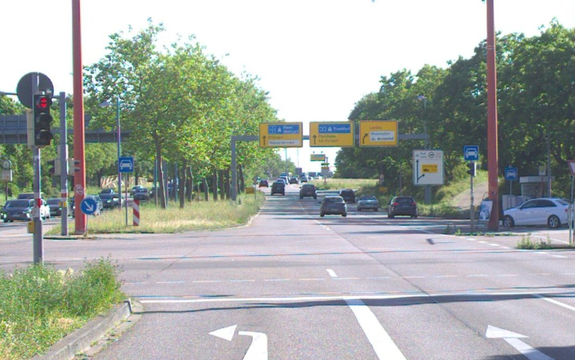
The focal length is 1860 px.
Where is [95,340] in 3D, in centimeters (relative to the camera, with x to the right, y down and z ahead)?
(-185, 153, 1788)

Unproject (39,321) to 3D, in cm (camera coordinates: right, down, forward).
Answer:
(-234, 133, 1751)

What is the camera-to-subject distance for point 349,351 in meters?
18.3

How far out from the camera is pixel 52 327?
1824 centimetres

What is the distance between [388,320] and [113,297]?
370 centimetres

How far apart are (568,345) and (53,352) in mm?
5758

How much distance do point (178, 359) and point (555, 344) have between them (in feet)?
13.6

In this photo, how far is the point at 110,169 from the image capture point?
6678 cm

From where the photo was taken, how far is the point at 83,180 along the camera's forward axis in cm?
6972

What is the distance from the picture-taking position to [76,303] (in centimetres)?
2017

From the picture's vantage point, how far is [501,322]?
22404 millimetres

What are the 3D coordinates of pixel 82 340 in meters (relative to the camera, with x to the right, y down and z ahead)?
(-1.96, 1.52, 17.72)

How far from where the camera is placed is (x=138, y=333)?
66.6ft

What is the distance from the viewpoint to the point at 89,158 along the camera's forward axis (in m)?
69.8

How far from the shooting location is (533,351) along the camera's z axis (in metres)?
18.3
